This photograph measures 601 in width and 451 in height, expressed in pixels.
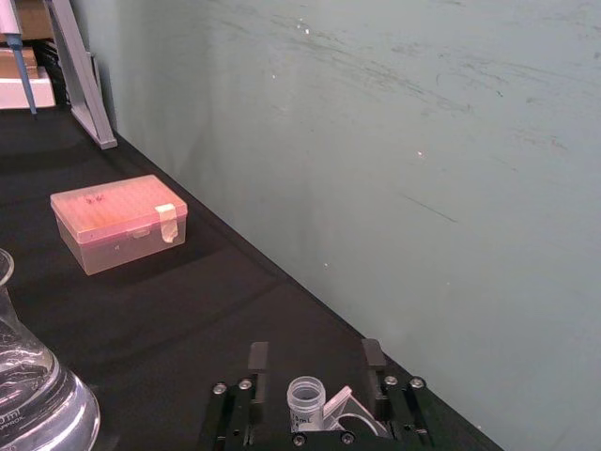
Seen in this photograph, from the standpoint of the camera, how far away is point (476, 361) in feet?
2.279

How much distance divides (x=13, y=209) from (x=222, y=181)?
2.294 feet

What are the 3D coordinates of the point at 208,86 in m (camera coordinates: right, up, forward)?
(-0.251, 0.384, 1.015)

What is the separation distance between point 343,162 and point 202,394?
1.853 feet

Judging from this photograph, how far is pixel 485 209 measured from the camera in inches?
23.49

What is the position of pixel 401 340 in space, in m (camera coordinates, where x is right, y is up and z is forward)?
(0.226, -0.252, 0.813)

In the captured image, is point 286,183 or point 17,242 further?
point 286,183

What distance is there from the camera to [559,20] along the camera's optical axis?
46.0cm

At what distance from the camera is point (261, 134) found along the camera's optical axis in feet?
3.026

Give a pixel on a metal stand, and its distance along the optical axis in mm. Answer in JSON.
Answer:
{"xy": [80, 74], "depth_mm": 545}

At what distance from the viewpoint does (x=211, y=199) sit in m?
1.201

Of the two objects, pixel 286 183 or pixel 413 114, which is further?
pixel 286 183

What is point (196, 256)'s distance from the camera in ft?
1.436

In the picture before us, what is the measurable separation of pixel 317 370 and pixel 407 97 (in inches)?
19.23

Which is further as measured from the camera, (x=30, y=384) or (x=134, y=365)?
(x=134, y=365)

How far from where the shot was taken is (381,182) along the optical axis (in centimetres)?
72.2

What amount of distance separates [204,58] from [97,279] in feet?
2.606

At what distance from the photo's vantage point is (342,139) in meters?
0.756
